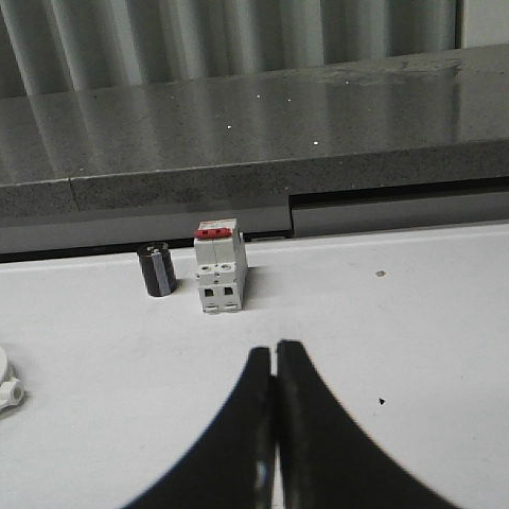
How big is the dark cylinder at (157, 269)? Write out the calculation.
True span: about 5.1 cm
Opposite edges: (151, 243), (163, 294)
Span in the image = sqrt((163 - 151)^2 + (294 - 243)^2) = 52 px
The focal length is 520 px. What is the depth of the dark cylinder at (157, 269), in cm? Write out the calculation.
Depth = focal length * true span / span in the image = 520 * 5.1 / 52 = 51.0 cm
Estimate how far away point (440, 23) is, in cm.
101.1
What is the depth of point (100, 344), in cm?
44.9
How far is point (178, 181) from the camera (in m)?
0.548
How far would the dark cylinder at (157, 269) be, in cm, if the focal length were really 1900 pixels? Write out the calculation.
Depth = focal length * true span / span in the image = 1900 * 5.1 / 52 = 186.3 cm
